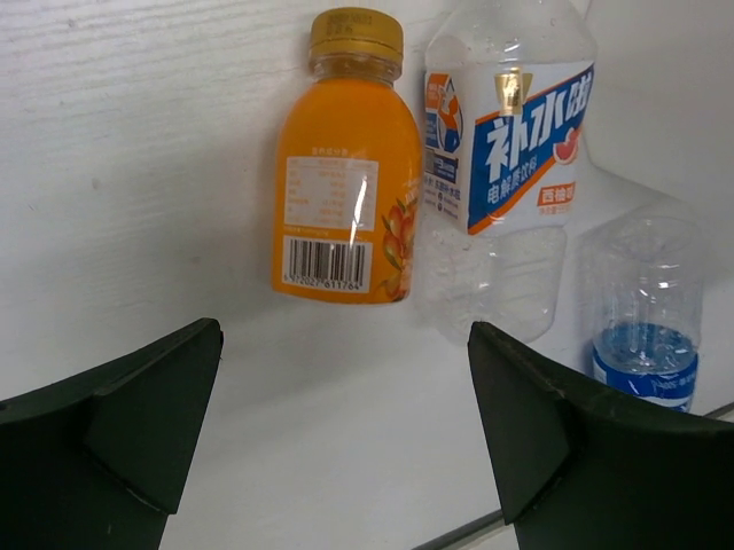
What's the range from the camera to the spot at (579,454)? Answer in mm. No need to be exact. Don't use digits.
seventy-five millimetres
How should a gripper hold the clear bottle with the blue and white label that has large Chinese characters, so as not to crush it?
Gently, around its sides
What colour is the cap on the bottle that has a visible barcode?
The cap is a golden yellow.
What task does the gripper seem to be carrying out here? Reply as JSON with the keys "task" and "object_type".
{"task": "picking up or sorting", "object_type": "bottles"}
